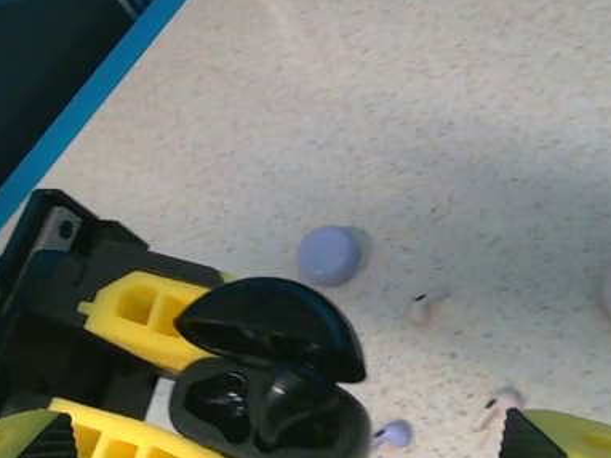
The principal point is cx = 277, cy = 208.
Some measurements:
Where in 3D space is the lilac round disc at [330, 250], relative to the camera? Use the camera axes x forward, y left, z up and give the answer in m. (0.484, -0.041, -0.033)
